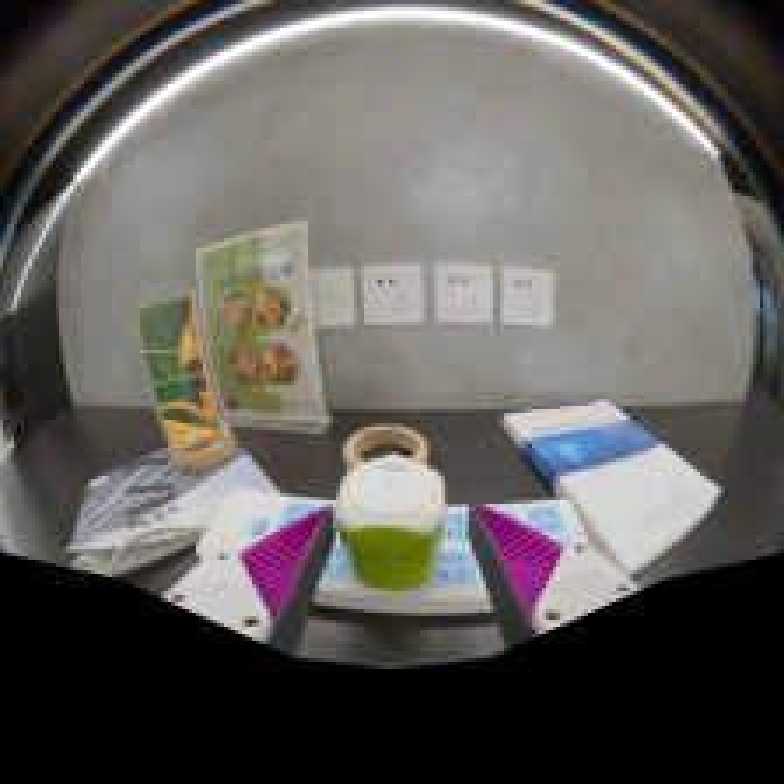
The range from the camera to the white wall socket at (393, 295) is 43.5 cm.
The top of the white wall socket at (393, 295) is 22.0 cm above the table.
